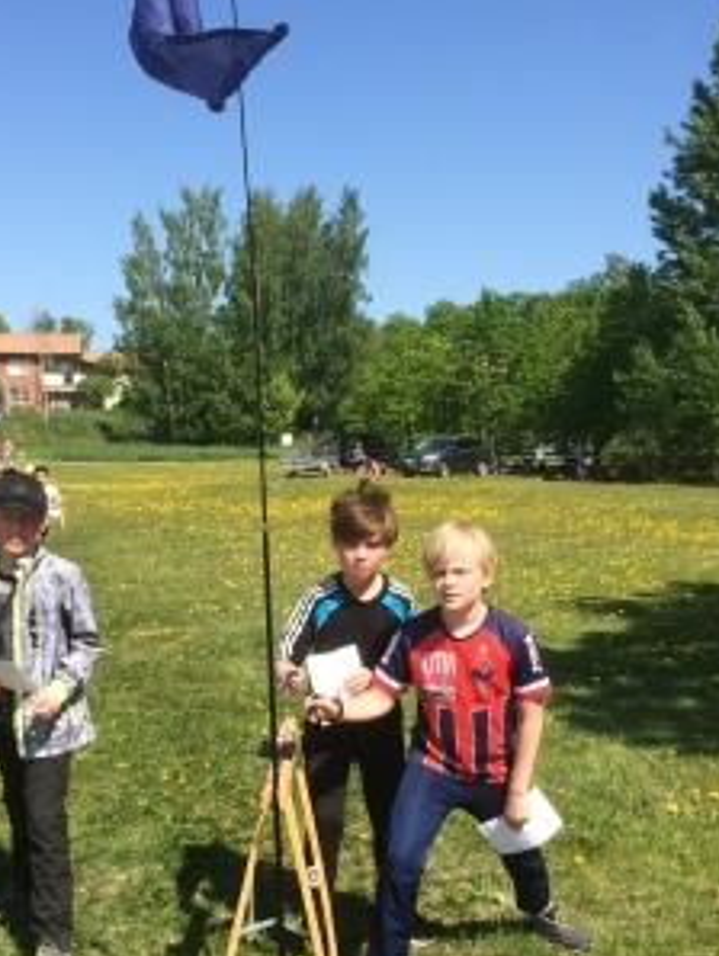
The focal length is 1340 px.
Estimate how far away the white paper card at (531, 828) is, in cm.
545.3
